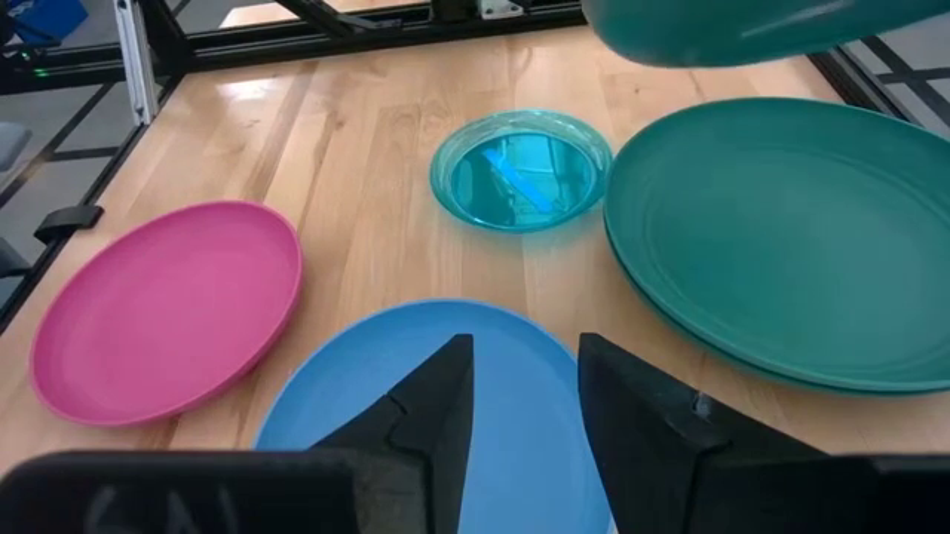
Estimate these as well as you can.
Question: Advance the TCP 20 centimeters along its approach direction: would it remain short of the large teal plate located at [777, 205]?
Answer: Yes

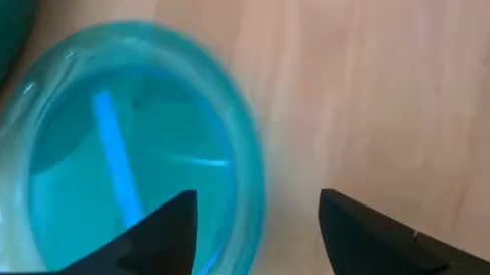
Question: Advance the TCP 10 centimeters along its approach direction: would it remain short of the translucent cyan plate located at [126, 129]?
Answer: No

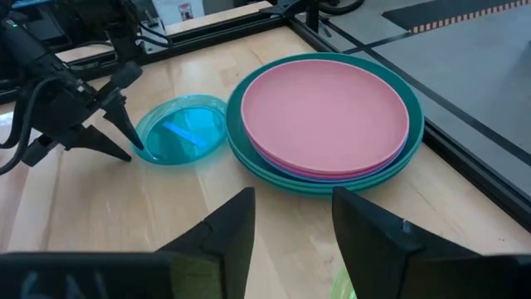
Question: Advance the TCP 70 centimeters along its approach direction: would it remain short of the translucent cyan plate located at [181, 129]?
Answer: No

